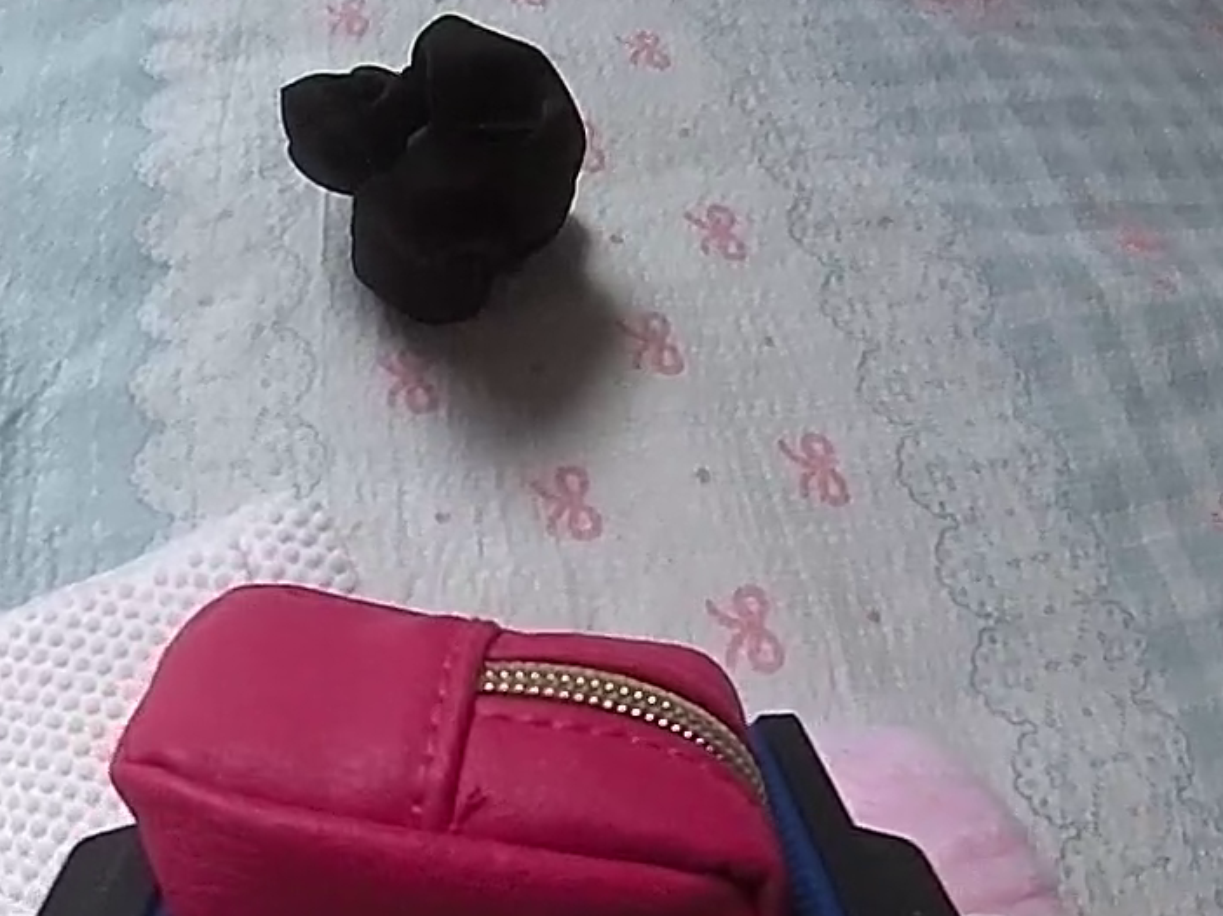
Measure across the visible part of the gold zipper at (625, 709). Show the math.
True span ≈ 2.7 cm
Opposite edges: (486, 663), (749, 751)
Span in pixels = √((749 − 486)² + (751 − 663)²) = 277 px
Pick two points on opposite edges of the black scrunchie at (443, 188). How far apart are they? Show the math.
True span ≈ 4.8 cm
Opposite edges: (349, 218), (570, 92)
Span in pixels = √((570 − 349)² + (218 − 92)²) = 254 px
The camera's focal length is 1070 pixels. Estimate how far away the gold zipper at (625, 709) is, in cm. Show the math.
Depth = focal length × true span ÷ span in pixels = 1070 × 2.7 ÷ 277 = 10.4 cm
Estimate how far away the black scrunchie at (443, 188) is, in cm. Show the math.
Depth = focal length × true span ÷ span in pixels = 1070 × 4.8 ÷ 254 = 20.2 cm
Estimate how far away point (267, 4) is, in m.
0.27
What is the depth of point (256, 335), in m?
0.22
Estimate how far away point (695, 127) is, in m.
0.24
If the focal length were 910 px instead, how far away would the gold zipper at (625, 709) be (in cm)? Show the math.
Depth = focal length × true span ÷ span in pixels = 910 × 2.7 ÷ 277 = 8.9 cm
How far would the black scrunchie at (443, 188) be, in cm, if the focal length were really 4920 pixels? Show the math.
Depth = focal length × true span ÷ span in pixels = 4920 × 4.8 ÷ 254 = 93.0 cm
